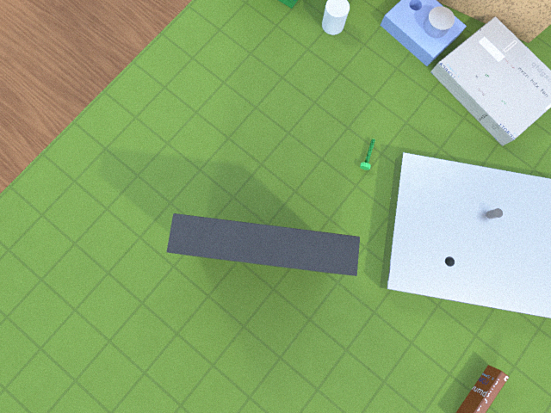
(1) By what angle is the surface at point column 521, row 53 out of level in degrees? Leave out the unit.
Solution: 0
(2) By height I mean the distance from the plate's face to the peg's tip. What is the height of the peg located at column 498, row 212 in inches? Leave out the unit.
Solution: 0.4
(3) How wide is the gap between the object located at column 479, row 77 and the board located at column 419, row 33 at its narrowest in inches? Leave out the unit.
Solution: 0.3
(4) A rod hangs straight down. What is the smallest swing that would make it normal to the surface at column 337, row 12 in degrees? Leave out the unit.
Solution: 2
